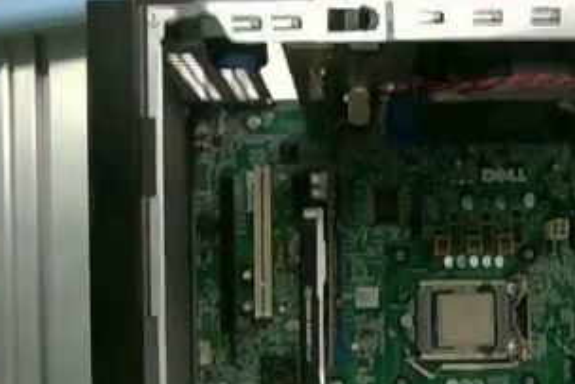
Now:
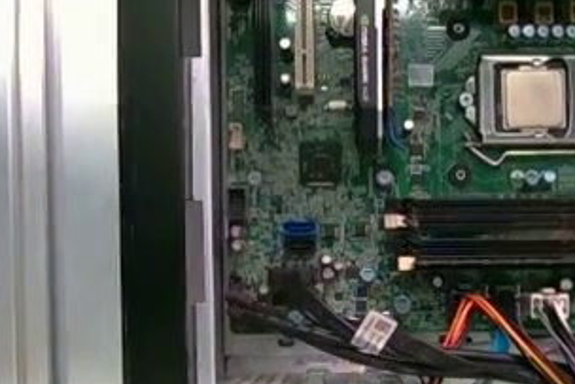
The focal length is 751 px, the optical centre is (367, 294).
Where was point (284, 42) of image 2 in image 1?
[246, 269]
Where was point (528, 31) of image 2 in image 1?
[461, 261]
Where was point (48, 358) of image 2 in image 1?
out of view
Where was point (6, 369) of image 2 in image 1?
out of view
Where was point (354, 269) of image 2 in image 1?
out of view
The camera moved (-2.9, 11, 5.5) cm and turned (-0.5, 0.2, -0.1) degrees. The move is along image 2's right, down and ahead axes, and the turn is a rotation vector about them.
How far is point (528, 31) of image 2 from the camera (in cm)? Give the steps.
In image 1: (461, 261)
Lens distortion: small
Corrected for the turn = (461, 261) rotated by (0.5, -0.2, 0.1) degrees = (458, 255)
Disparity in y = 255 − 31 = 224 px
Pixels from centre = 255 − 294 = -39 px
Depth = (focal length × move down − pixels from centre × move ahead) ÷ disparity = (751 × 11 − (-39) × 5.5) ÷ 224 = (8261 − (-214.5)) ÷ 224 = 8475.5 ÷ 224 = 37.8 cm
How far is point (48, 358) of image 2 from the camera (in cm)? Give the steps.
In image 1: out of view, so can't triangulate
Estimated depth ≈ 40.3 cm
